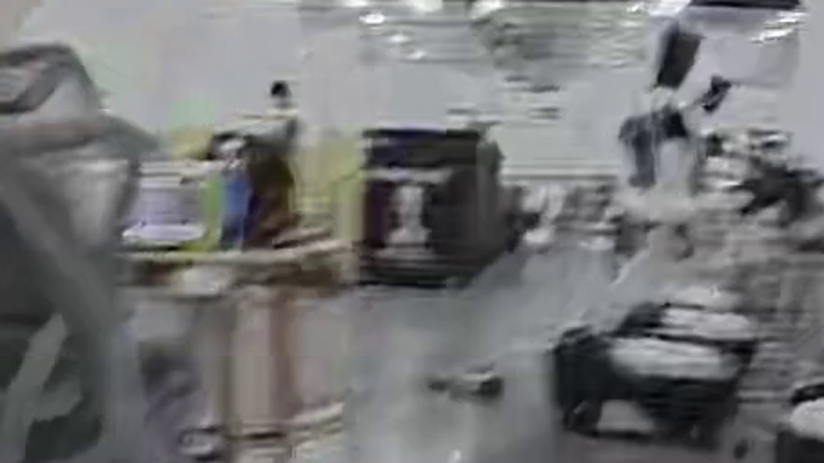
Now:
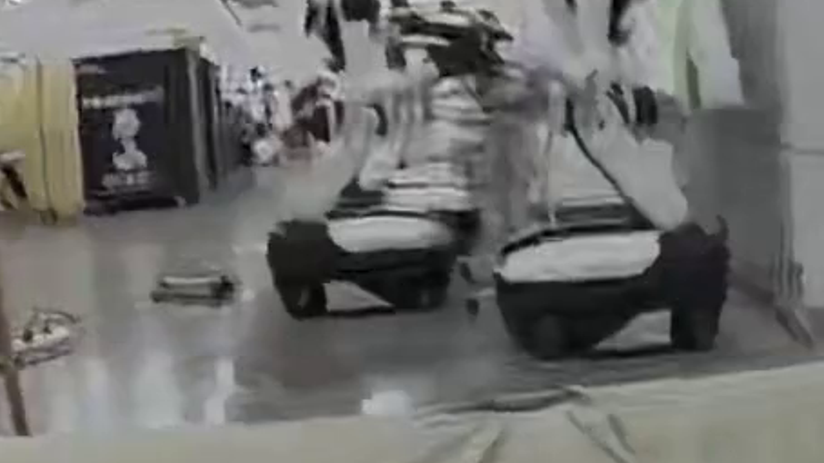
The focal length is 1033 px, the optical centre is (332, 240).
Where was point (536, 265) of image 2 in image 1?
out of view
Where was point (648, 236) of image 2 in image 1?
out of view
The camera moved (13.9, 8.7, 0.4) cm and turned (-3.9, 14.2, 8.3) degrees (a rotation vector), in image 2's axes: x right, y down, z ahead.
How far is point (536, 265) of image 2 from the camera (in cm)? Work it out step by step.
Match in image 1: out of view, so can't triangulate
Depth by eye ~ 307.2 cm
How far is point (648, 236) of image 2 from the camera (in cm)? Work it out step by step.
Match in image 1: out of view, so can't triangulate
Depth by eye ~ 301.7 cm
